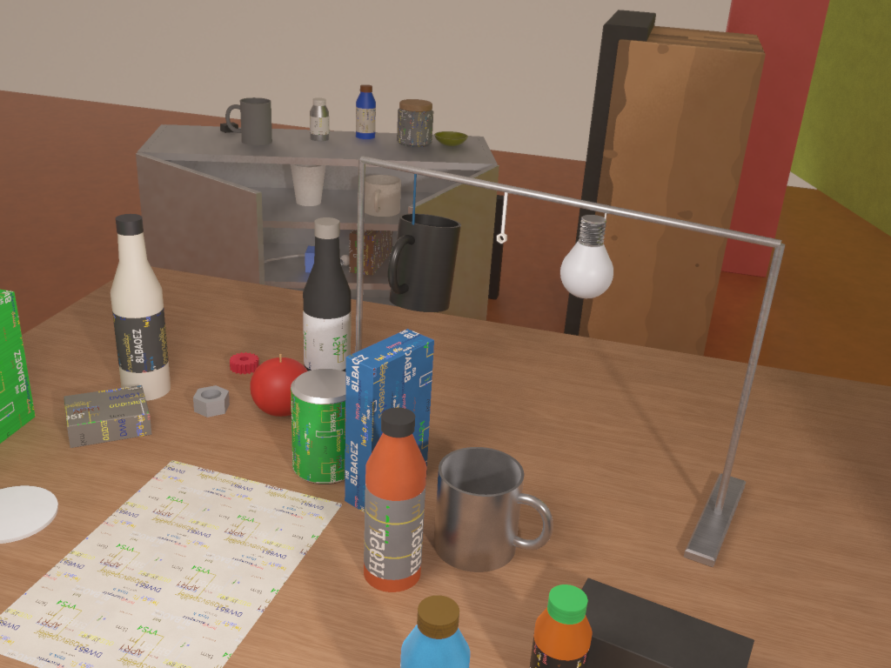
Point [532, 438] lies at roughly 109.2 centimetres from the camera.
Ranking point [256, 364] and the bottle at [562, 631] by depth, the farther comes out as point [256, 364].
The camera depth at the mug at [424, 263] is 101.5 centimetres.
Comparing how far point [414, 650] and the bulb at [588, 261] are from the camera, the nearer is point [414, 650].
